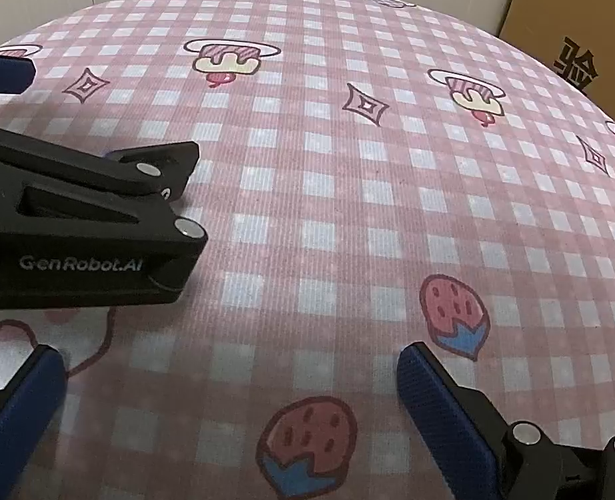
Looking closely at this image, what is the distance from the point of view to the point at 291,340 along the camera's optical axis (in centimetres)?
12.4

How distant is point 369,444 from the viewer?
0.361 ft

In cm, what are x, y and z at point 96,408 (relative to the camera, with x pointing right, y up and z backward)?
(-5.9, -4.7, -10.1)

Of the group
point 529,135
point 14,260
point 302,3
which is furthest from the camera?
point 302,3

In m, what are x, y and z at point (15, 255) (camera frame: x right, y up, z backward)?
(-0.051, -0.001, -0.060)

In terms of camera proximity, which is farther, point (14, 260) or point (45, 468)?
point (45, 468)

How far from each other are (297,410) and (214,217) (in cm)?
7.3

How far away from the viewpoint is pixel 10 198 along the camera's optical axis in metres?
0.060

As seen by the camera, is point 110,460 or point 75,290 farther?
point 110,460

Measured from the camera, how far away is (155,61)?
0.197 meters

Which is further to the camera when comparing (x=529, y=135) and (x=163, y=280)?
(x=529, y=135)

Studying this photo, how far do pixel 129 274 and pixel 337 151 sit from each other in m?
0.114

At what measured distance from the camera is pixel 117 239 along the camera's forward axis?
0.073m

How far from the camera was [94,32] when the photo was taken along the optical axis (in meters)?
0.213

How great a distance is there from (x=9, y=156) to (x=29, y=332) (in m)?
0.064

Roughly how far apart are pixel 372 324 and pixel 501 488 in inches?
2.87

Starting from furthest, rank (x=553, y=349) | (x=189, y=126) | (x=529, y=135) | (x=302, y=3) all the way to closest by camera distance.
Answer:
(x=302, y=3), (x=529, y=135), (x=189, y=126), (x=553, y=349)

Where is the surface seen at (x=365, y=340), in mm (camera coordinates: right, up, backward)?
(19, -28, -128)

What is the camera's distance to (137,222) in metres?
0.083

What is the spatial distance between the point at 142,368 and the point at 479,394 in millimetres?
93

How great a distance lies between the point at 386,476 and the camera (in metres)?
0.105

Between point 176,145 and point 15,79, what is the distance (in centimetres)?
10.1

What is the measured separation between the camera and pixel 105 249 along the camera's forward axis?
7.3cm
